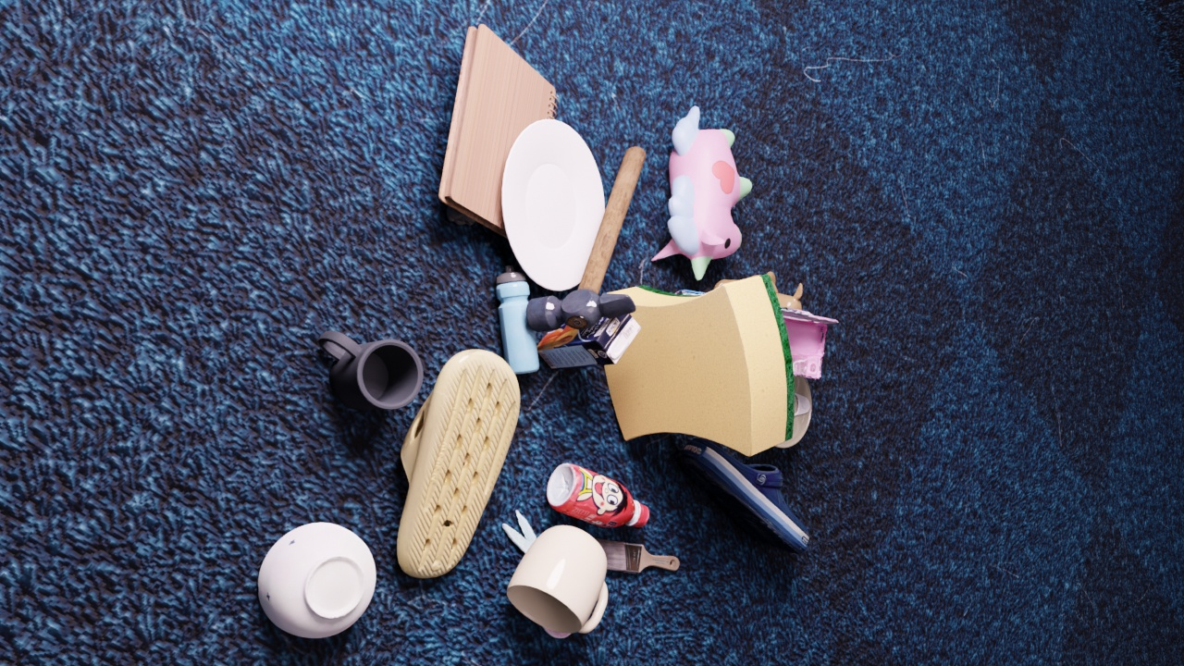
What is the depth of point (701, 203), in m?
1.117
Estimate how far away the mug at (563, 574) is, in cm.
98.4
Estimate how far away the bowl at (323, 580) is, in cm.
84.4
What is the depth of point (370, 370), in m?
0.842
